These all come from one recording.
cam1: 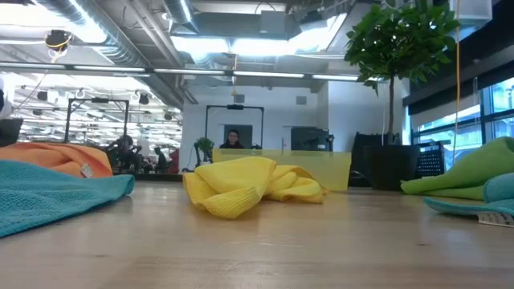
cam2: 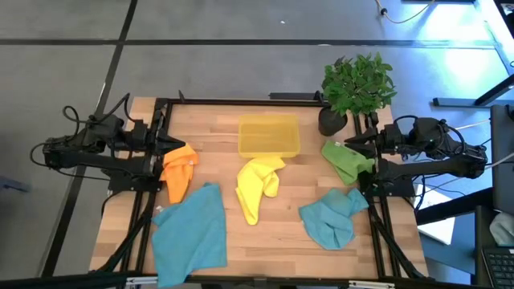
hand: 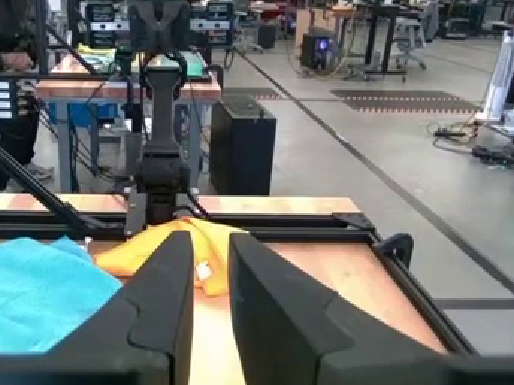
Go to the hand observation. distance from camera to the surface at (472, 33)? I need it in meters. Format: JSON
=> {"answer_m": 5.90}
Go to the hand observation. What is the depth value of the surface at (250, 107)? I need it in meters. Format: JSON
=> {"answer_m": 2.53}
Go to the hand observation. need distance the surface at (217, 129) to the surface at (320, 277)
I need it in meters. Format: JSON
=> {"answer_m": 1.88}
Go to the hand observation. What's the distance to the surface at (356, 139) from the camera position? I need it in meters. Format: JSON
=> {"answer_m": 3.89}
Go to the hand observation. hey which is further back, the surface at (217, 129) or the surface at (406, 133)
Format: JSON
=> {"answer": "surface at (406, 133)"}
